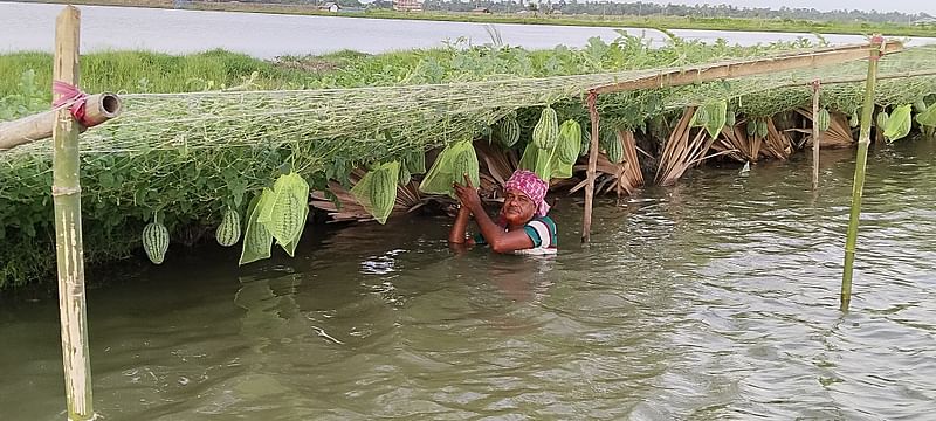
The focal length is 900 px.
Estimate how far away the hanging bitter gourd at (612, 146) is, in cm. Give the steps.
Edge pixels: (611, 129), (615, 163)
Real span ≈ 35.3 cm
Span in the image = sqrt((615 - 611)^2 + (163 - 129)^2) = 34 px
Depth = focal length * real span / span in the image = 900 * 35.3 / 34 = 934.4 cm
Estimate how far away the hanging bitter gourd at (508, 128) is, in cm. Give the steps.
Edge pixels: (509, 113), (510, 147)
Real span ≈ 30.8 cm
Span in the image = sqrt((510 - 509)^2 + (147 - 113)^2) = 34 px
Depth = focal length * real span / span in the image = 900 * 30.8 / 34 = 815.3 cm
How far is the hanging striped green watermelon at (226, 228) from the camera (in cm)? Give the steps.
Edge pixels: (228, 209), (228, 246)
Real span ≈ 22.6 cm
Span in the image = 246 - 209 = 37 px
Depth = focal length * real span / span in the image = 900 * 22.6 / 37 = 549.7 cm
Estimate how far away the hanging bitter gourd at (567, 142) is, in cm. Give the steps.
Edge pixels: (573, 120), (566, 163)
Real span ≈ 36.5 cm
Span in the image = sqrt((573 - 566)^2 + (163 - 120)^2) = 44 px
Depth = focal length * real span / span in the image = 900 * 36.5 / 44 = 746.6 cm
